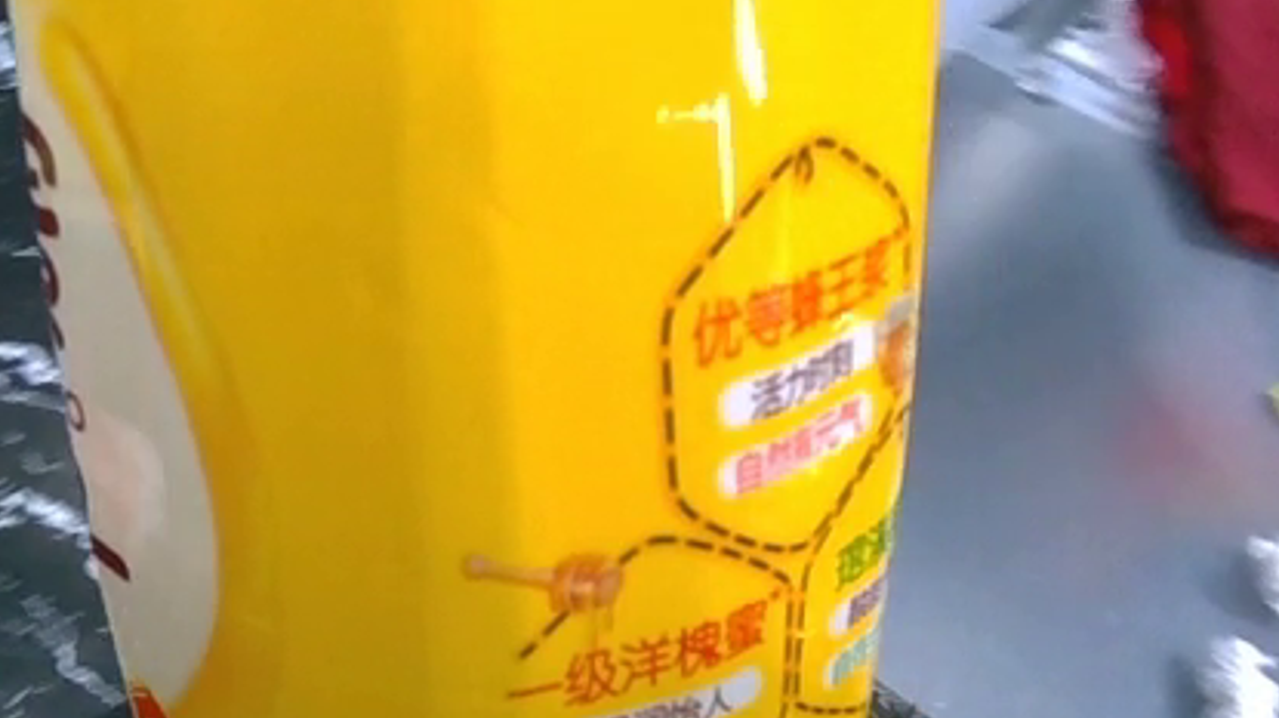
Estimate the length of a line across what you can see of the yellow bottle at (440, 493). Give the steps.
Actual span ≈ 5.2 cm
Edge pixels: (90, 493), (895, 493)
Span in the image = 895 - 90 = 805 px
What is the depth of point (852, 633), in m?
0.08
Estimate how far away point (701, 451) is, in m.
0.07
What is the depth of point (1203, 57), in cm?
77.3
